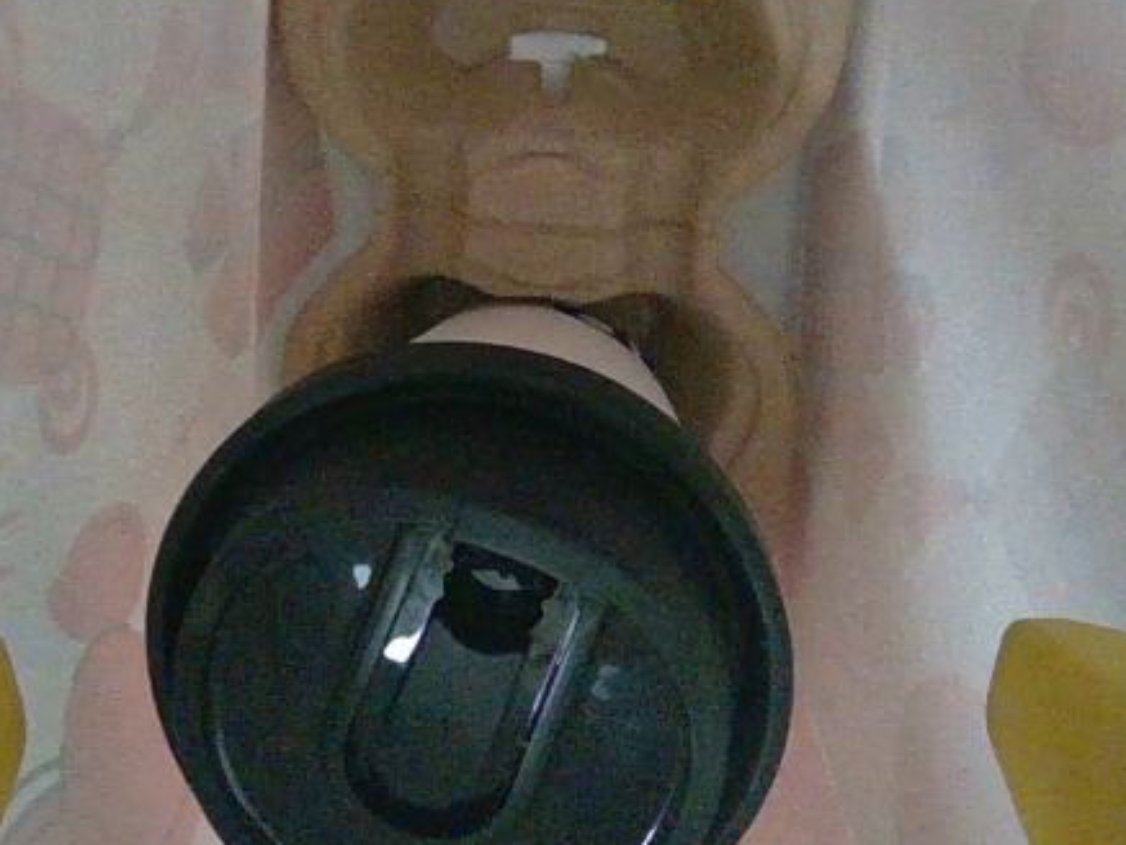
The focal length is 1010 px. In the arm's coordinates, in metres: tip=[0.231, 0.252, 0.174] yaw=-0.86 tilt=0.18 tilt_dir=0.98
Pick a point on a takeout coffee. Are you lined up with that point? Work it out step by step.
Takeout coffee: at (472, 629)
Where the gripper would land: (513, 555)
Gap right in the picture ~ -0.005 m
Gap up in the picture ~ -0.012 m
Picture right, in the arm's axes = (cos(yaw), sin(yaw)) = (cos(-0.86), sin(-0.86)) = (0.652, -0.758)
Picture up, in the arm's axes = (-sin(yaw), cos(yaw)) = (0.758, 0.652)
Move = gap right * picture right + gap up * picture up = -0.005 * (0.652, -0.758) + (-0.012) * (0.758, 0.652) = (-0.012, -0.004) m
New position = tip + move = (0.231, 0.252) + (-0.012, -0.004) = (0.219, 0.248) m
Distance to move = sqrt((-0.012)**2 + (-0.004)**2) = 0.013 m
Lined up (within 0.02 m)? 0.013 < 0.02, so yes
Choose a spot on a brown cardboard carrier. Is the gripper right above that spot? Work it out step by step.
Brown cardboard carrier: at (557, 65)
Where the gripper would land: (513, 555)
Gap right in the picture ~ 0.008 m
Gap up in the picture ~ 0.047 m
Picture right, in the arm's axes = (cos(yaw), sin(yaw)) = (cos(-0.86), sin(-0.86)) = (0.652, -0.758)
Picture up, in the arm's axes = (-sin(yaw), cos(yaw)) = (0.758, 0.652)
Move = gap right * picture right + gap up * picture up = 0.008 * (0.652, -0.758) + 0.047 * (0.758, 0.652) = (0.041, 0.025) m
New position = tip + move = (0.231, 0.252) + (0.041, 0.025) = (0.272, 0.277) m
Distance to move = sqrt(0.041**2 + 0.025**2) = 0.048 m
Lined up (within 0.02 m)? 0.048 >= 0.02, so no
